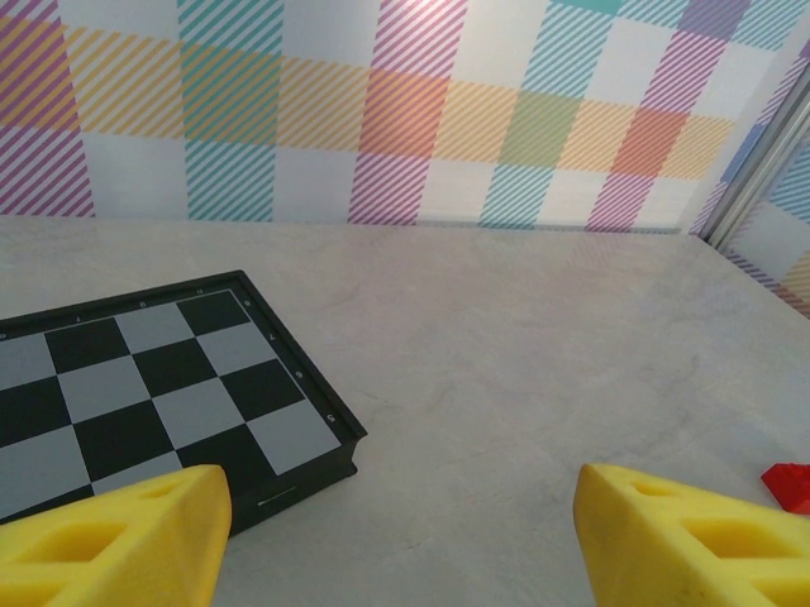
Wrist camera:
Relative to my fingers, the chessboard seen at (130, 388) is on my left.
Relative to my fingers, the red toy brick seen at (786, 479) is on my right.
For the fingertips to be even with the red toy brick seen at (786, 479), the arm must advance 20.6 cm.
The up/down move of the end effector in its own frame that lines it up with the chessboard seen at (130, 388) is 9.8 cm down.
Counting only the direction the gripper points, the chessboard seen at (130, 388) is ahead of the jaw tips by 17.0 cm.
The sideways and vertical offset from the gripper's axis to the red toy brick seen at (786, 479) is 29.2 cm to the right and 20.9 cm down.
